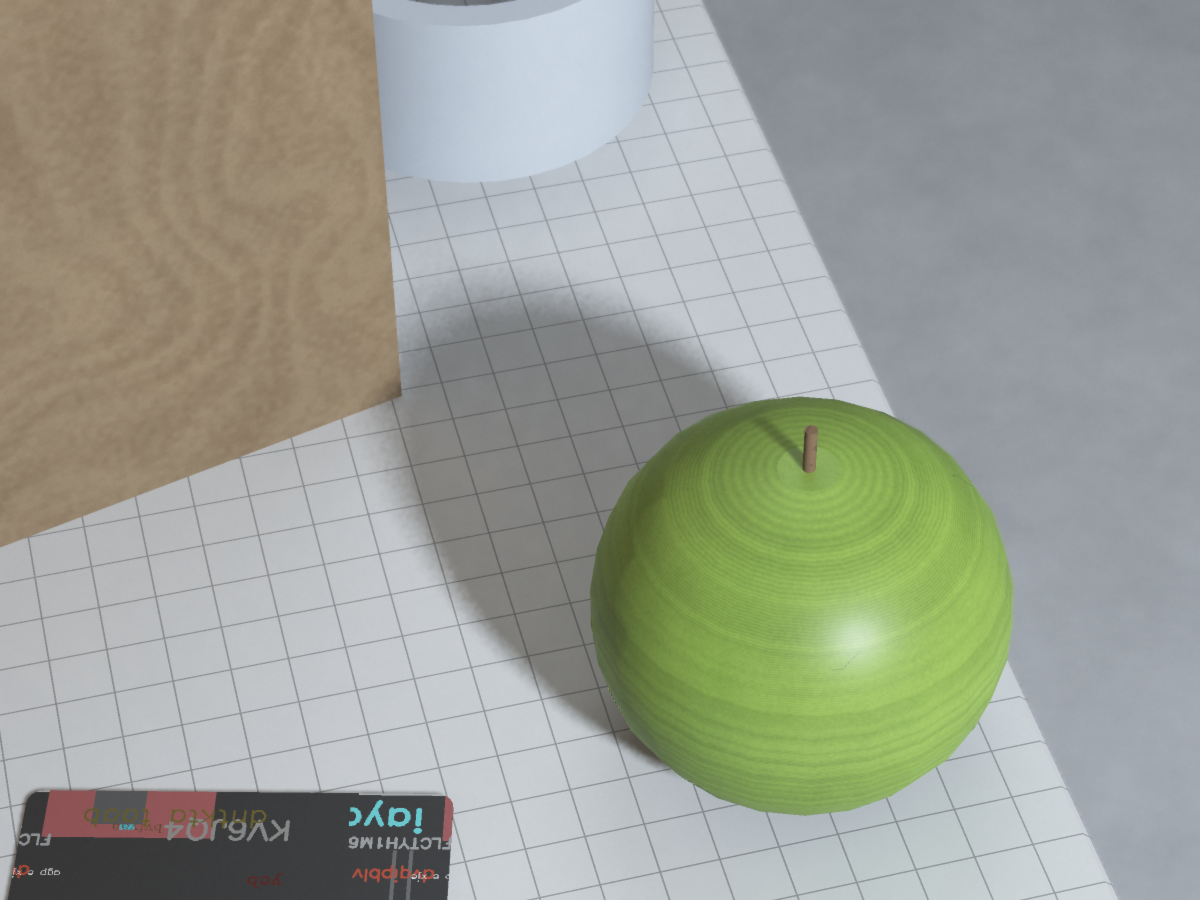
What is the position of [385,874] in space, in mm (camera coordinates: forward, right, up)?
(590, -42, -84)

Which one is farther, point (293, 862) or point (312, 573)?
point (312, 573)

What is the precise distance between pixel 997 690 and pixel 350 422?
16.1 cm

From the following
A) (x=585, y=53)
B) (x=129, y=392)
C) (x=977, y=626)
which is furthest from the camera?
(x=585, y=53)

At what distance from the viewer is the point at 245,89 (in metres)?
0.604

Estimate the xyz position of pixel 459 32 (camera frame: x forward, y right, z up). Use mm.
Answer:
(705, -33, 98)

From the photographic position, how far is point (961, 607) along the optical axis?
0.559 meters

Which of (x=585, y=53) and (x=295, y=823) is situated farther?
(x=585, y=53)

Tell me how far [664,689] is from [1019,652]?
101.7cm

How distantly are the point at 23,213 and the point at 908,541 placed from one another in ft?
0.617

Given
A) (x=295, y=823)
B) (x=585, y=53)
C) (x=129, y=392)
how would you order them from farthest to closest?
(x=585, y=53) → (x=129, y=392) → (x=295, y=823)

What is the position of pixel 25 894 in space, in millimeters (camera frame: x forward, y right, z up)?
(587, -113, -87)

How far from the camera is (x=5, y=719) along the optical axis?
619mm

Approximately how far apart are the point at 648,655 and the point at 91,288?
146 millimetres

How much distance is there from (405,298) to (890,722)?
7.94 inches

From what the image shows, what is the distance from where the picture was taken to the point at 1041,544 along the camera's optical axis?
1609mm

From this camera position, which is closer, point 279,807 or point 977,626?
point 977,626

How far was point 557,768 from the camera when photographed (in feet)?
1.998

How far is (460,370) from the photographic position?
69.1cm

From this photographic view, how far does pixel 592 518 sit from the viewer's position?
0.658 metres

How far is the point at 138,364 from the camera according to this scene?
0.638m

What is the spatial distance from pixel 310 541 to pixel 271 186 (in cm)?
8.1

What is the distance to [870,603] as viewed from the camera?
1.803ft
